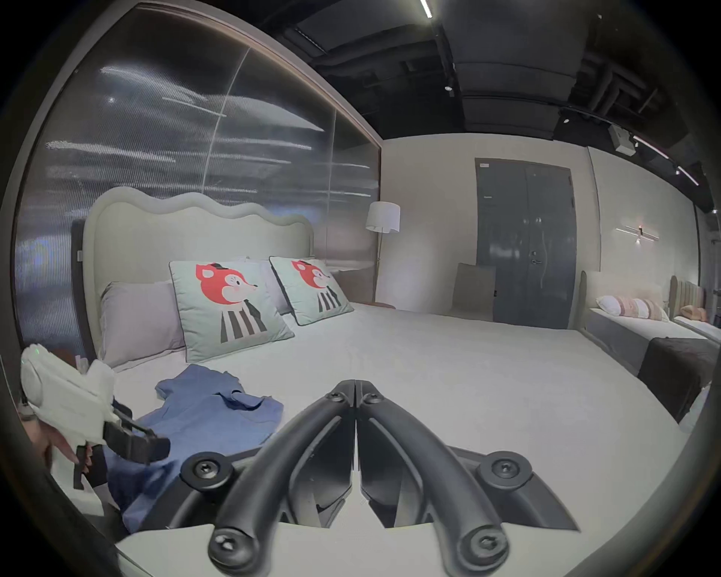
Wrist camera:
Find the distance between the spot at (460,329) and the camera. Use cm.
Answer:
Its depth is about 97.9cm.
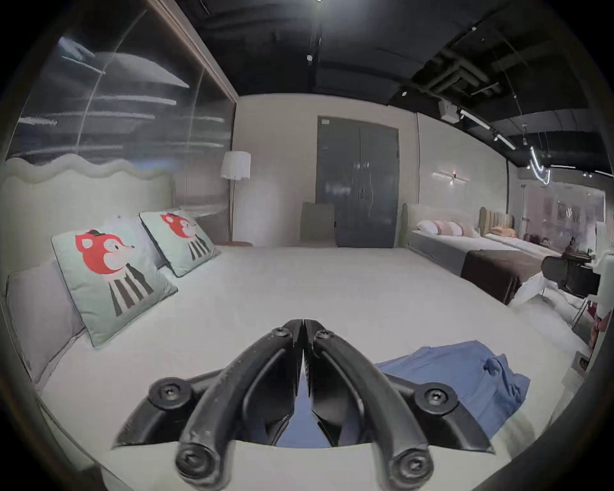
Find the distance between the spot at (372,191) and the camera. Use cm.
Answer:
Its depth is about 280.6cm.
